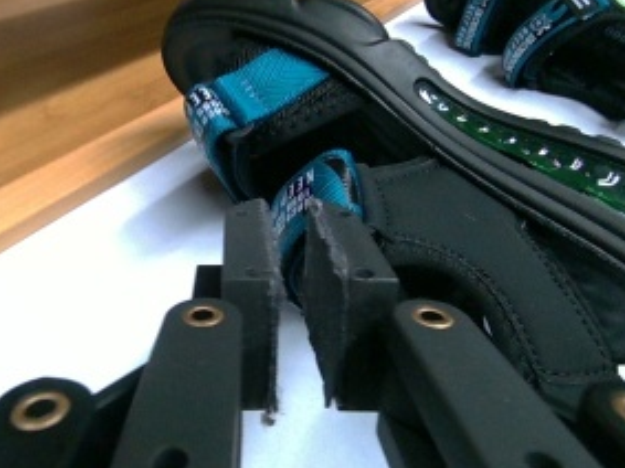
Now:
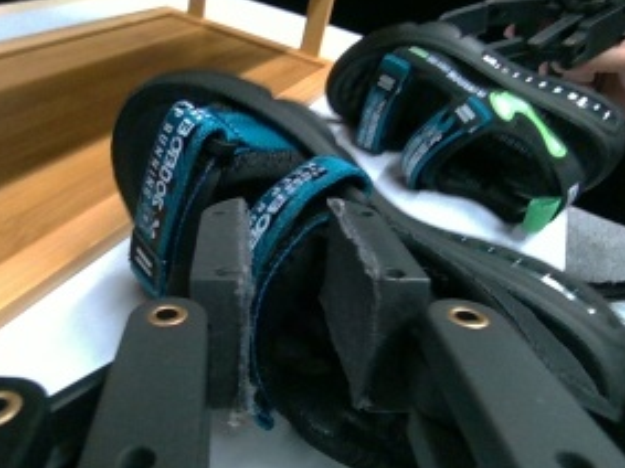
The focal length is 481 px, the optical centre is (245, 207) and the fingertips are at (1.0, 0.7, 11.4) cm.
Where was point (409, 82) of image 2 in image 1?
out of view
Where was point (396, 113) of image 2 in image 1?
[501, 8]
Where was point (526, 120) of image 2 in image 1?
out of view
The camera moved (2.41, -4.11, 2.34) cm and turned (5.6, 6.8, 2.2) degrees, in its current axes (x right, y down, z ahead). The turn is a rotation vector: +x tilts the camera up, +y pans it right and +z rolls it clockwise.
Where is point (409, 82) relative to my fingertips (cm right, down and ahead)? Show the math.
Same point in image 1: out of view, so can't triangulate
Depth by eye ≈ 30.1 cm
Right of the camera = (x − centre x) × depth ÷ focal length = (409 − 245) × 30.1 ÷ 481 = 10.3 cm
Down from the camera = (y − centre y) × depth ÷ focal length = (82 − 207) × 30.1 ÷ 481 = -7.8 cm
Offset = (right, down, depth) − fingertips = (10.3, -7.8, 30.1) − (1.0, 0.7, 11.4) = (9.3, -8.5, 18.7) cm
Between the fingers? no
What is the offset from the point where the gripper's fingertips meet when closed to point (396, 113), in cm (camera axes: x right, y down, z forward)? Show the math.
Same point in image 1: (501, 8)
Lens distortion: small
With the camera's turn undone = (501, 8) rotated by (-5.6, -6.8, -2.2) degrees = (418, 62)
Disparity in y = 62 − 113 = -51 px
Pixels from centre = 62 − 207 = -145 px
Depth = (focal length × move down − pixels from centre × move ahead) ÷ disparity = (481 × (-4.11) − (-145) × 2.34) ÷ (-51) = (-1976.91 − (-339.3)) ÷ (-51) = -1637.61 ÷ (-51) = 32.1 cm
Right of the camera = (x − centre x) × depth ÷ focal length = (396 − 245) × 32.1 ÷ 481 = 10.1 cm
Down from the camera = (y − centre y) × depth ÷ focal length = (113 − 207) × 32.1 ÷ 481 = -6.3 cm
Offset = (right, down, depth) − fingertips = (10.1, -6.3, 32.1) − (1.0, 0.7, 11.4) = (9.1, -7.0, 20.7) cm
Between the fingers? no
